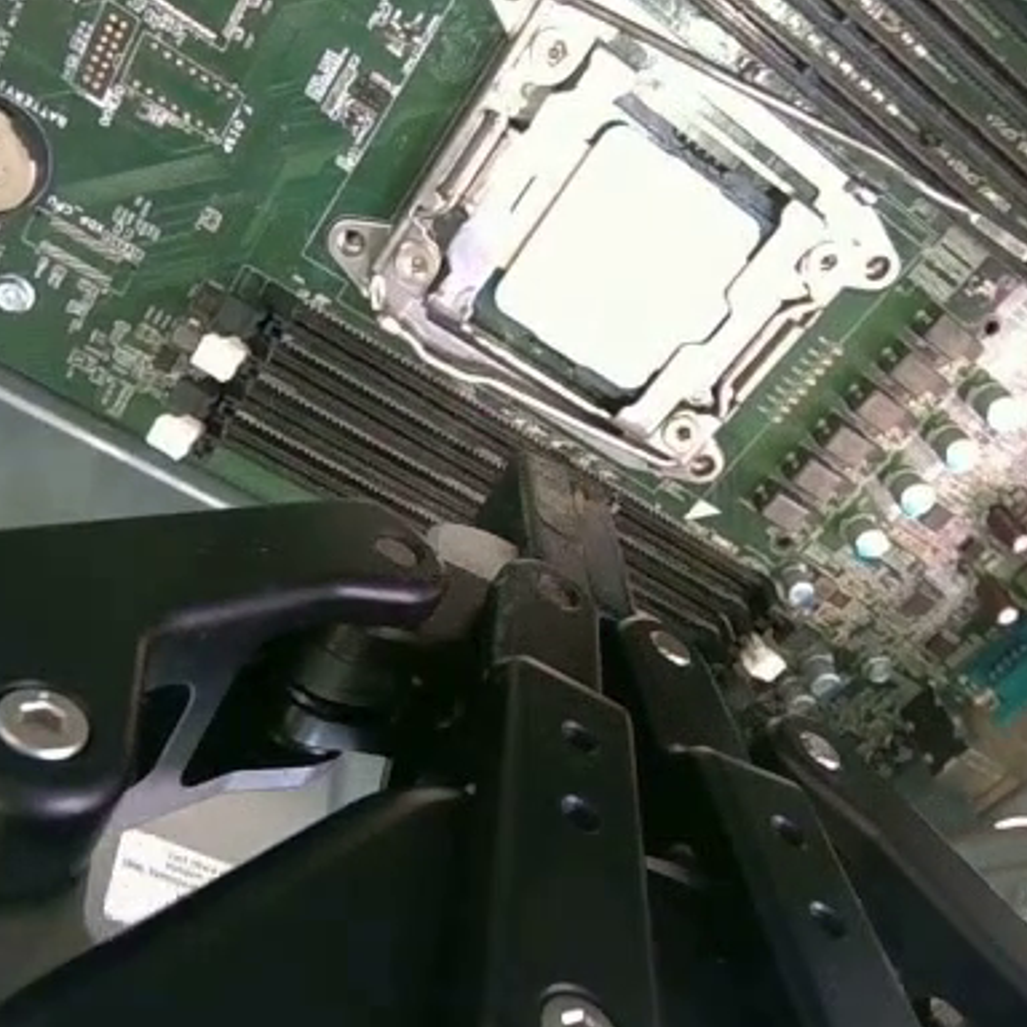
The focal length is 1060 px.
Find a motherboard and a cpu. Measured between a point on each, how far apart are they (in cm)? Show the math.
Motherboard: pixel (156, 97), depth ~ 19.8 cm
Cpu: pixel (637, 258), depth ~ 21.2 cm
Offset in the image plane ~ 9.6 cm
Depth offset = 21.2 - 19.8 = 1.4 cm
Total distance = sqrt(offset in the image plane**2 + depth offset**2) = sqrt(9.6**2 + 1.4**2) = 9.7 cm
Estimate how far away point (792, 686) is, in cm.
28.6
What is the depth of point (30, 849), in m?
0.07
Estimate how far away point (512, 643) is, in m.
0.11
